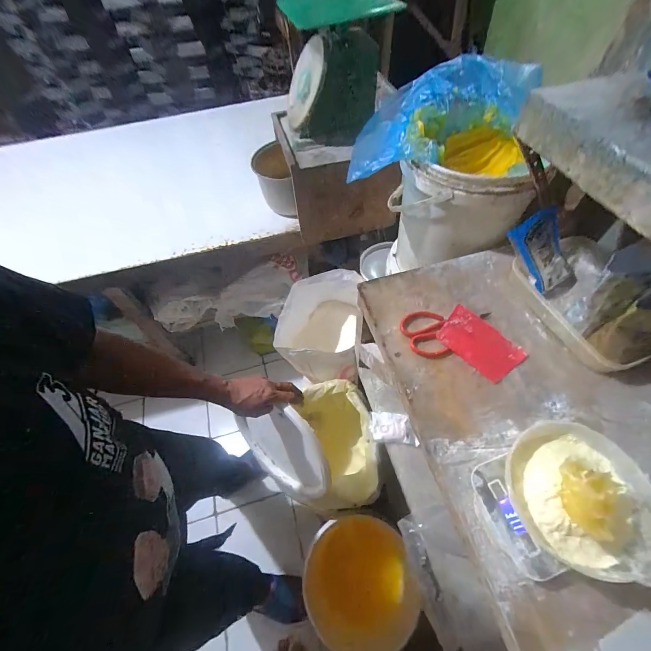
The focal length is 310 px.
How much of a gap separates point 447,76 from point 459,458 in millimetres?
816

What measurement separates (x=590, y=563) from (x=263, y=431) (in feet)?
2.167

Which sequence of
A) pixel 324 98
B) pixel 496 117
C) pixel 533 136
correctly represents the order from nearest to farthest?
pixel 533 136 → pixel 496 117 → pixel 324 98

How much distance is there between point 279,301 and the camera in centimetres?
122.1

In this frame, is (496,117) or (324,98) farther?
(324,98)

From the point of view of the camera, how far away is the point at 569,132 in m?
0.395

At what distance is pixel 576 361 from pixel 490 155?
0.543m

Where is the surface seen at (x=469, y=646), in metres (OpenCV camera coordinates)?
(0.292, 0.652, 0.637)

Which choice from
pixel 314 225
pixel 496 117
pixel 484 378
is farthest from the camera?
pixel 314 225

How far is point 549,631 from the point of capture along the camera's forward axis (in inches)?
14.76

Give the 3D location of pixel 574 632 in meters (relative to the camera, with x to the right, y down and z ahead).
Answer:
(0.295, 0.365, 0.372)

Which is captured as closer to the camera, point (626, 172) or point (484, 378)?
point (626, 172)

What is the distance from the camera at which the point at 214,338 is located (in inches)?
62.64

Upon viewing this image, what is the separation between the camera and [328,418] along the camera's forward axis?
1.229 m

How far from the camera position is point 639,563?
0.361 metres

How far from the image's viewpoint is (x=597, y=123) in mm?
383

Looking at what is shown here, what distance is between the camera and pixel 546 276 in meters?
0.627

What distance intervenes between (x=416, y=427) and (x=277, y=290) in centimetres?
91.3

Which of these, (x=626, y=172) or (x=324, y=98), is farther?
(x=324, y=98)

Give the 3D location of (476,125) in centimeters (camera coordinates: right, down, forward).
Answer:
(36.8, -48.6, 76.2)

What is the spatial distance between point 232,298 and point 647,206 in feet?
3.656

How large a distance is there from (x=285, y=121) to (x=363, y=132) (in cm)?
33.1

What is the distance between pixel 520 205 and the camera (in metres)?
0.662
